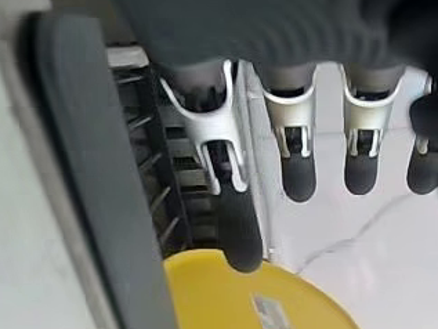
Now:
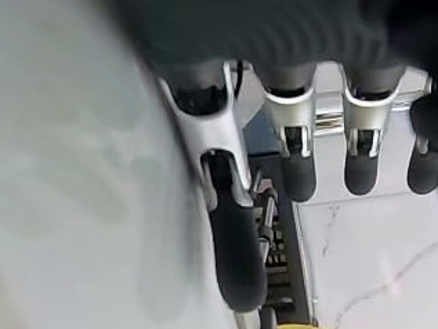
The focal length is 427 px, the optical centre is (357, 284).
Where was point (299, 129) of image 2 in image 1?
on the gripper
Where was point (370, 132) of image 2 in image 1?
on the gripper
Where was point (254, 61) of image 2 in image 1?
on the gripper
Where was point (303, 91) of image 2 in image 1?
on the gripper
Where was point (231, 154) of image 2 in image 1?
on the gripper
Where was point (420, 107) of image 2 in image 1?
on the gripper
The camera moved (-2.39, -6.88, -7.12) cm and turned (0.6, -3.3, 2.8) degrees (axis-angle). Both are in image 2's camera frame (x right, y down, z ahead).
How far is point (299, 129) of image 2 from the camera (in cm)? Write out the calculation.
Match in image 1: it moves with the camera, so can't triangulate
Depth ≈ 14.6 cm
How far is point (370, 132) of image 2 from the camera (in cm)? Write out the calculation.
Match in image 1: it moves with the camera, so can't triangulate
Depth ≈ 15.3 cm
